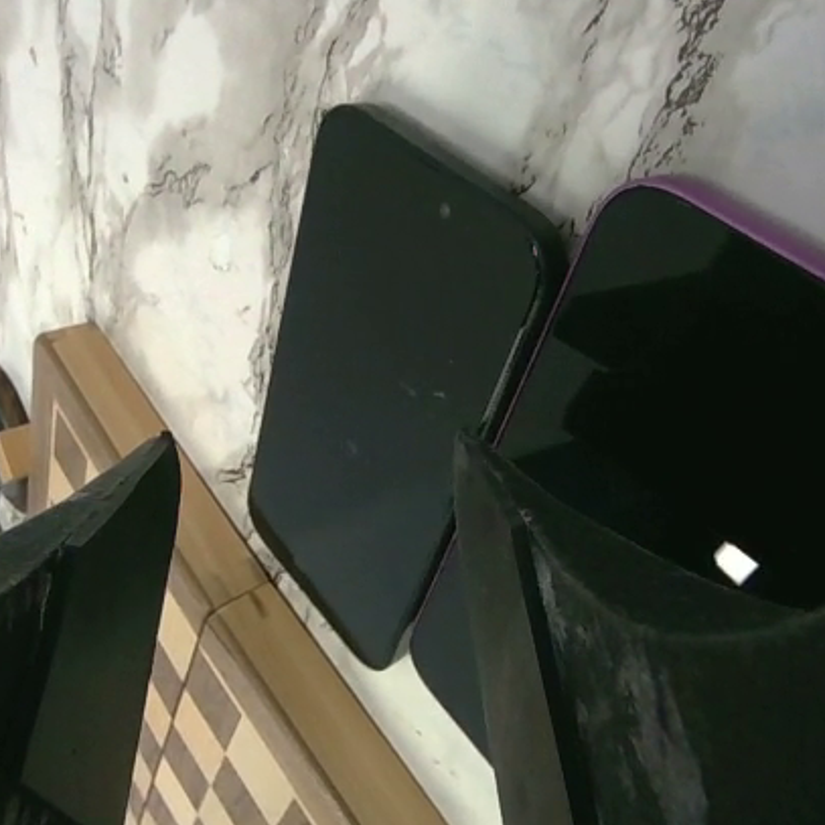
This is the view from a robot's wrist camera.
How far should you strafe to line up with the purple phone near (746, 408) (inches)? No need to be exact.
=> Right 3 inches.
